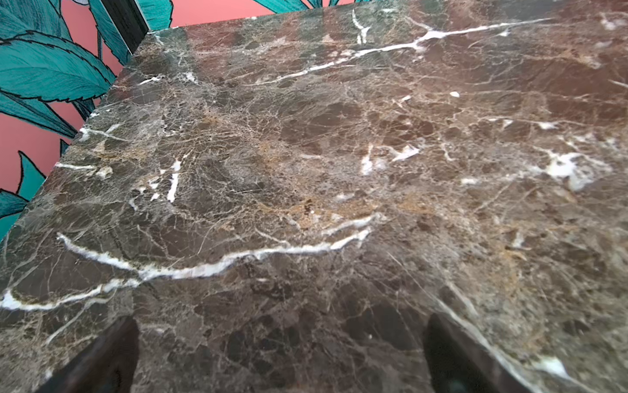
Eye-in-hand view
straight-line distance the surface at (384, 238) to the surface at (233, 248) (inches): 3.7
which nearer the surface at (233, 248) or the surface at (383, 136): surface at (233, 248)
distance from camera to the surface at (9, 87) (inches): 9.4
the surface at (335, 271) depth value (inches): 7.0
